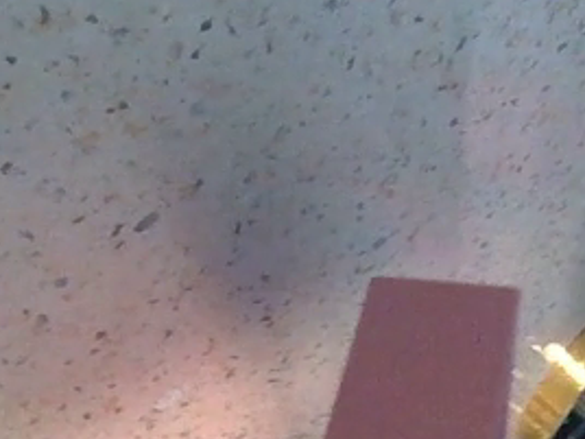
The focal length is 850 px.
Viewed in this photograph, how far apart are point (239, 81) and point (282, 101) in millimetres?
14

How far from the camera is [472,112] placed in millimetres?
226

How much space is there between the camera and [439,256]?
10.57 inches

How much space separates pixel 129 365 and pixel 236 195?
4.8cm

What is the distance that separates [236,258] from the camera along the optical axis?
0.198 metres

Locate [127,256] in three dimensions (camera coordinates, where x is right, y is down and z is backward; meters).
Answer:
(-0.033, 0.008, -0.173)

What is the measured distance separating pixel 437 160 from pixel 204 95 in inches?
3.51

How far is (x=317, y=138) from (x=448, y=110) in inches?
1.76

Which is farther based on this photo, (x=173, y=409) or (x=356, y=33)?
(x=173, y=409)

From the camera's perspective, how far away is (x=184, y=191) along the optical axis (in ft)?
0.566

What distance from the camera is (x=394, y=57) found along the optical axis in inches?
7.47

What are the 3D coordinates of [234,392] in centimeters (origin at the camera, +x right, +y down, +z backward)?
(-1.6, 4.8, -23.7)

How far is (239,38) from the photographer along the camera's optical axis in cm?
15.7

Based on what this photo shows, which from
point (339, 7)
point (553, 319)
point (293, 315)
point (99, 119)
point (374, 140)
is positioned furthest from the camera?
point (553, 319)

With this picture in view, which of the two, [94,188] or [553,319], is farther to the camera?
[553,319]

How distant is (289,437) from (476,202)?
0.099 metres

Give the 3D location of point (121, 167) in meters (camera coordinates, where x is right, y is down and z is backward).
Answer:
(-0.031, -0.009, -0.158)

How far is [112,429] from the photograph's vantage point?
0.208m

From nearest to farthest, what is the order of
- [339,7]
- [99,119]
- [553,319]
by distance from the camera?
[99,119], [339,7], [553,319]

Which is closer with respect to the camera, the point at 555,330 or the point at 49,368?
the point at 49,368

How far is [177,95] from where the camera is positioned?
15.6 centimetres

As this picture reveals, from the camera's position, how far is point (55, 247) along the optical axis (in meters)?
0.159

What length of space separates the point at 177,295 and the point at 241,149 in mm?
38
